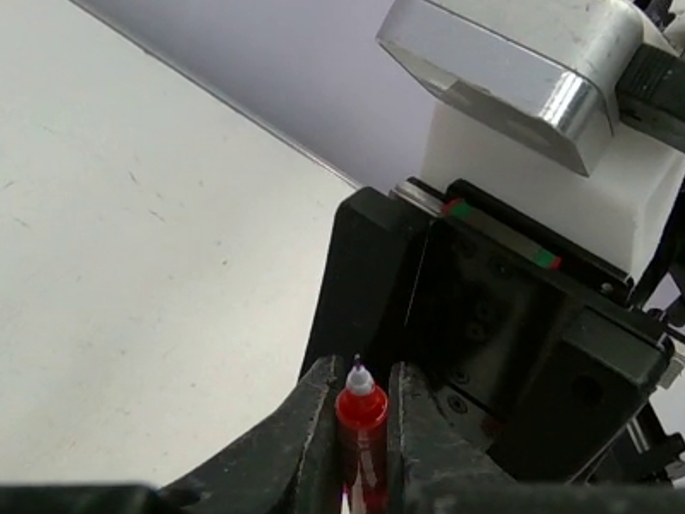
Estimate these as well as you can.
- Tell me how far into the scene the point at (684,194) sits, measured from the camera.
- 7.9 inches
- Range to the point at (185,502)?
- 2.8 inches
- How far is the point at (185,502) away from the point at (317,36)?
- 27.1 inches
